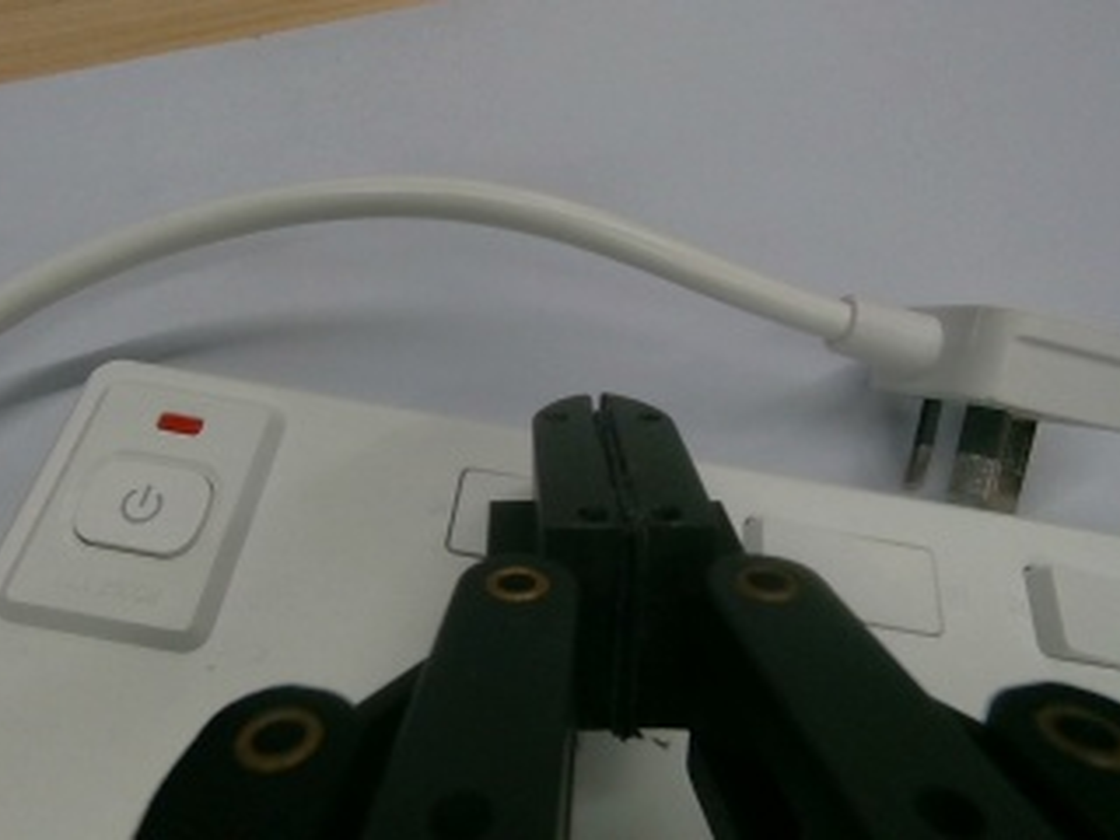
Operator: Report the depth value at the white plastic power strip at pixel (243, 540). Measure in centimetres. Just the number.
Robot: 11.0
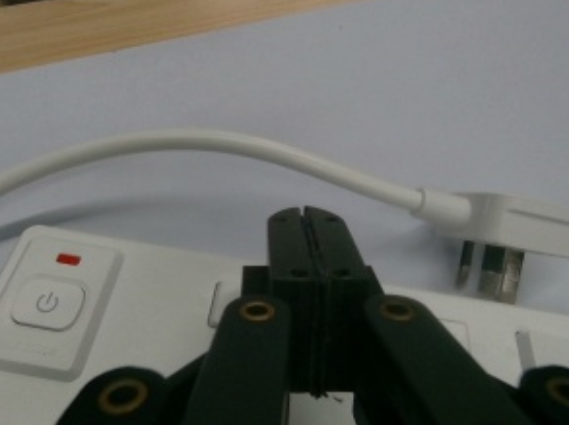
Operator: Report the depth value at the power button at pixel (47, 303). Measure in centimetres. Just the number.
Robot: 11.4
